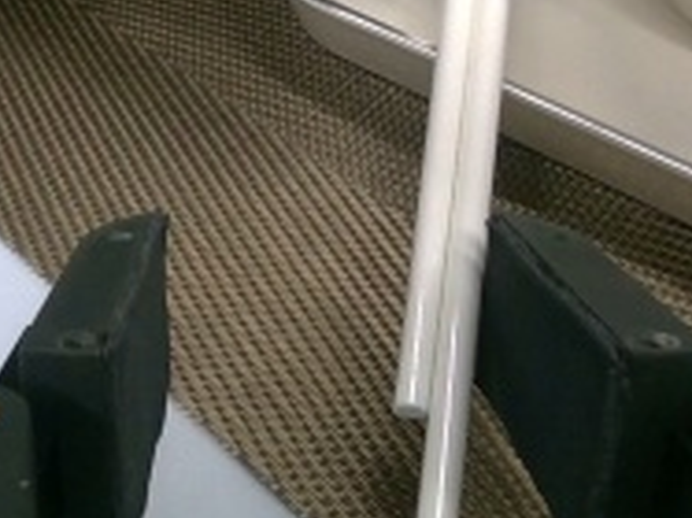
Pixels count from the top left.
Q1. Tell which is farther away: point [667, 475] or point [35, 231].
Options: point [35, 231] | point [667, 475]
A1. point [35, 231]

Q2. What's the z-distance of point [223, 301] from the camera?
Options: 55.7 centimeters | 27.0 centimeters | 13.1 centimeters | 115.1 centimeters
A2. 13.1 centimeters

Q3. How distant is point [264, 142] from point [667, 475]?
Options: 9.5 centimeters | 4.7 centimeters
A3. 9.5 centimeters

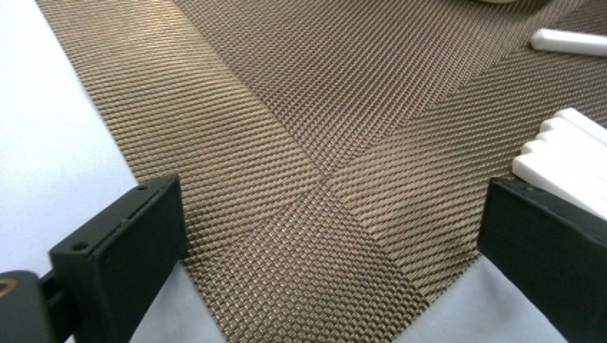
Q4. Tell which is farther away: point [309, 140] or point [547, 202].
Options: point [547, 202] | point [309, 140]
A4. point [309, 140]

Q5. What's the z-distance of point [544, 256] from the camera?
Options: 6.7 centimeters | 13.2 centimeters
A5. 6.7 centimeters

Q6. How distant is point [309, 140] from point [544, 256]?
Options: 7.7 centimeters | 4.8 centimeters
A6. 7.7 centimeters

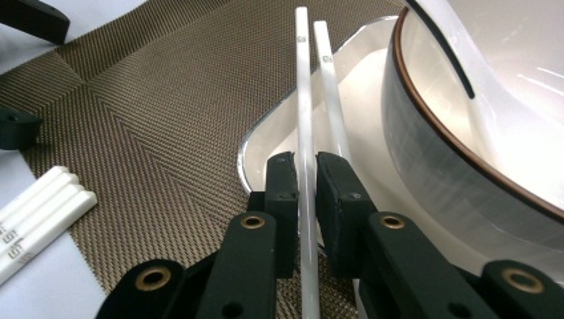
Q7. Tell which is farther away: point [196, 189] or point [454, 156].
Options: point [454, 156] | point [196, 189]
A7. point [196, 189]

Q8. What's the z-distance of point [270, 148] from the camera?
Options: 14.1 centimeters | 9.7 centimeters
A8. 14.1 centimeters

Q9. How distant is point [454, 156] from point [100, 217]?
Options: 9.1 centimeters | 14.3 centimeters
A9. 14.3 centimeters

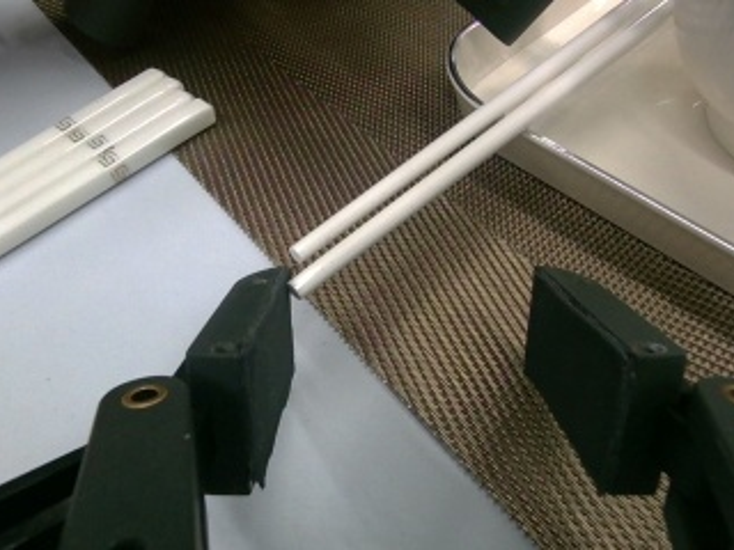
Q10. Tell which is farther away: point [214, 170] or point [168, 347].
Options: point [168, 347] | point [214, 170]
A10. point [214, 170]

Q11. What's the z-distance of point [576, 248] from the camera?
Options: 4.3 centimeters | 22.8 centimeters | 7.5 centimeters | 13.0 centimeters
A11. 13.0 centimeters

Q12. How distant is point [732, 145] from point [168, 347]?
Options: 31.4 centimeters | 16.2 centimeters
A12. 16.2 centimeters

